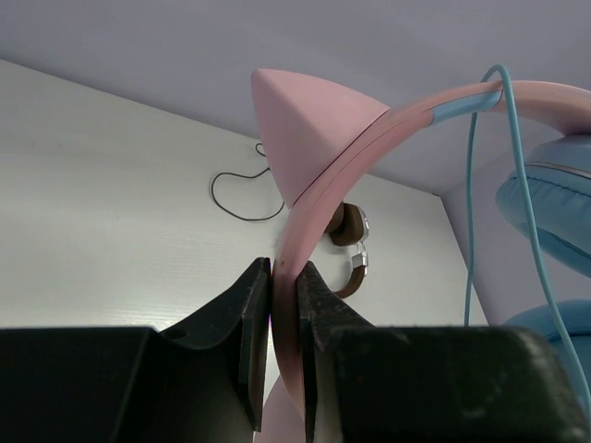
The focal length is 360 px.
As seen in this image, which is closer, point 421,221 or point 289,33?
point 289,33

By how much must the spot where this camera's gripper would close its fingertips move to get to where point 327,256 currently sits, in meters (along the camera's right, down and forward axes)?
(0.058, 0.036, 0.500)

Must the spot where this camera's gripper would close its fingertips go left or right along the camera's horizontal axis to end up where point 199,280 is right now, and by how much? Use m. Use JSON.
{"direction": "left", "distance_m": 0.130}

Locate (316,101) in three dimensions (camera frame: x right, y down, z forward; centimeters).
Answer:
(0.6, -4.2, 12.1)

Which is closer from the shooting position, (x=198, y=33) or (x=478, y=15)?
(x=198, y=33)

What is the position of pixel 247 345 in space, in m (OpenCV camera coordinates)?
(-0.011, 0.026, 0.080)

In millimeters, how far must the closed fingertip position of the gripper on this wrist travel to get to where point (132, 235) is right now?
387

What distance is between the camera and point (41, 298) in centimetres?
38.5

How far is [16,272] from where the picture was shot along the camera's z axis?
1.257 feet

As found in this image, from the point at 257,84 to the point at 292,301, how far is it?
0.250ft

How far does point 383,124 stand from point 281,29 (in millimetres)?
481

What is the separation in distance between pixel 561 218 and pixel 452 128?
2.343 feet

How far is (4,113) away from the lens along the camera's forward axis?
1.498ft

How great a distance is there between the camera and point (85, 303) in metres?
0.406

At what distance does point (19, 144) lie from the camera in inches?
17.69

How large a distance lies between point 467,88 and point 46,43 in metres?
0.578

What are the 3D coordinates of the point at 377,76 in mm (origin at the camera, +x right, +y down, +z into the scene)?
(136, -259, 617)

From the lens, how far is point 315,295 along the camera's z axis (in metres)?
0.101

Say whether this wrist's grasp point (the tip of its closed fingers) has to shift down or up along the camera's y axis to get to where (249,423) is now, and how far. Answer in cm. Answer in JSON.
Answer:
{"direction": "down", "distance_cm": 3.1}

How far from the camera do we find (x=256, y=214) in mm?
607

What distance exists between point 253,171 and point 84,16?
32.2cm

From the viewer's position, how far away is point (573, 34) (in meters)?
0.601

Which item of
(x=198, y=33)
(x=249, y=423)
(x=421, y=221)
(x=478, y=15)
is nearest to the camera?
(x=249, y=423)

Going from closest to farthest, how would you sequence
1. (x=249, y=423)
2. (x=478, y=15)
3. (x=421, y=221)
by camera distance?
(x=249, y=423) → (x=478, y=15) → (x=421, y=221)

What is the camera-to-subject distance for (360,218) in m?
0.636

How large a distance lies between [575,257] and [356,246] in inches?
22.37

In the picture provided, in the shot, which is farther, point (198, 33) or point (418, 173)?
point (418, 173)
